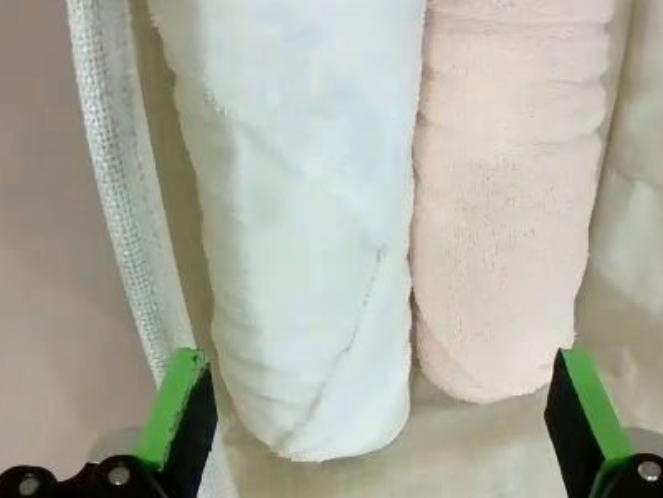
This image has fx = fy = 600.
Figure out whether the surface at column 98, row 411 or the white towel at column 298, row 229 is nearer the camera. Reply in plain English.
The white towel at column 298, row 229.
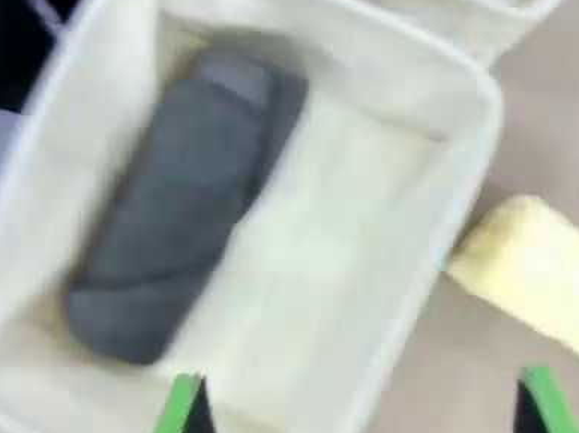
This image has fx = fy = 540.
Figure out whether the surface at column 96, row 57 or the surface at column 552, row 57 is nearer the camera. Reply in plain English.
The surface at column 96, row 57.
